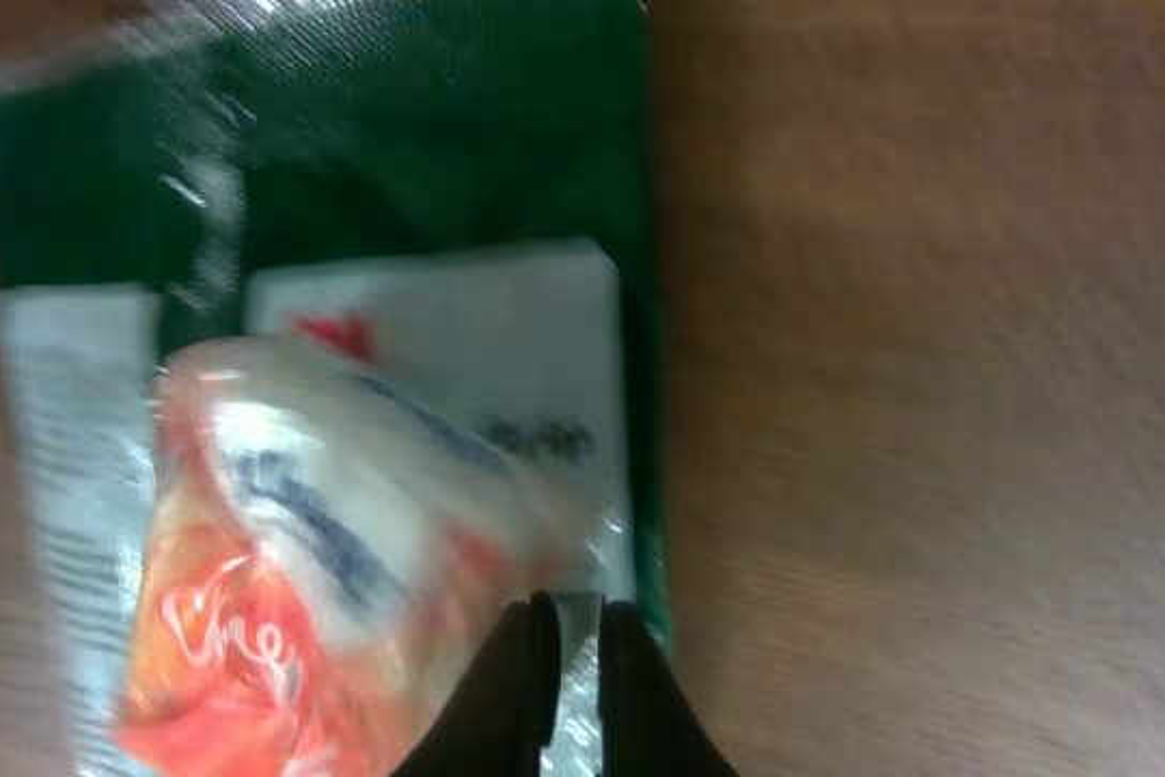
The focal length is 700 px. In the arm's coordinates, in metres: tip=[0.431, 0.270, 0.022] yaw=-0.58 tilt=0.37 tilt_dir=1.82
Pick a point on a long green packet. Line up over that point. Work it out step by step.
Long green packet: at (268, 165)
Spot straight below the gripper: (591, 586)
Offset right in the image ~ -0.063 m
Offset up in the image ~ 0.067 m
Image right, in the arm's axes = (cos(yaw), sin(yaw)) = (cos(-0.58), sin(-0.58)) = (0.836, -0.548)
Image up, in the arm's axes = (-sin(yaw), cos(yaw)) = (0.548, 0.836)
Move = offset right * image right + offset up * image up = -0.063 * (0.836, -0.548) + 0.067 * (0.548, 0.836) = (-0.016, 0.091) m
Goal = tip + move = (0.431, 0.270) + (-0.016, 0.091) = (0.415, 0.361) m
Distance to move = sqrt((-0.016)**2 + 0.091**2) = 0.092 m
Lined up already (within 0.02 m)? 0.092 >= 0.02, so no
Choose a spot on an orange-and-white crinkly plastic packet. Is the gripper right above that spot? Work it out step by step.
Orange-and-white crinkly plastic packet: at (354, 529)
Spot straight below the gripper: (591, 586)
Offset right in the image ~ -0.032 m
Offset up in the image ~ 0.011 m
Image right, in the arm's axes = (cos(yaw), sin(yaw)) = (cos(-0.58), sin(-0.58)) = (0.836, -0.548)
Image up, in the arm's axes = (-sin(yaw), cos(yaw)) = (0.548, 0.836)
Move = offset right * image right + offset up * image up = -0.032 * (0.836, -0.548) + 0.011 * (0.548, 0.836) = (-0.021, 0.027) m
Goal = tip + move = (0.431, 0.270) + (-0.021, 0.027) = (0.410, 0.297) m
Distance to move = sqrt((-0.021)**2 + 0.027**2) = 0.034 m
Lined up (within 0.02 m)? 0.034 >= 0.02, so no
